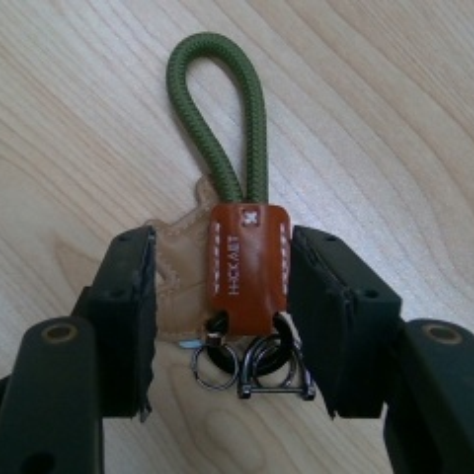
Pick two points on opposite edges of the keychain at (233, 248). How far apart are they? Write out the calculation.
Physical size ≈ 12.3 cm
Opposite edges: (204, 35), (254, 391)
Size in pixels = √((254 - 204)² + (391 - 35)²) = 359 px
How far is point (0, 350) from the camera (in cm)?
14.7
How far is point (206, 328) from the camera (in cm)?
13.5
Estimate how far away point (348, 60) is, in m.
0.15
